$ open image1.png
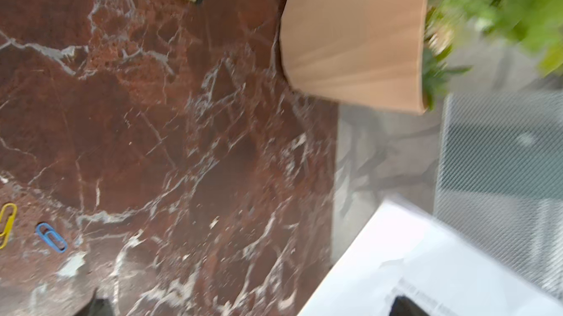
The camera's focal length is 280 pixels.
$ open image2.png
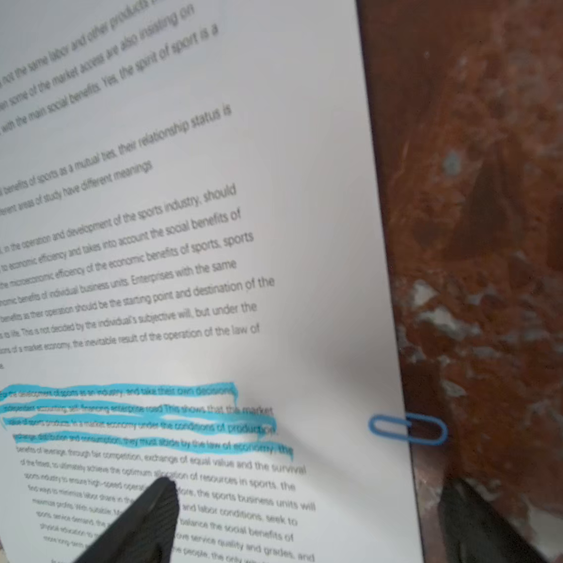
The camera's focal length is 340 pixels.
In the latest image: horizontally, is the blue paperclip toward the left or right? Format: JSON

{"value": "right"}

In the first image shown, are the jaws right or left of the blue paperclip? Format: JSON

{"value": "right"}

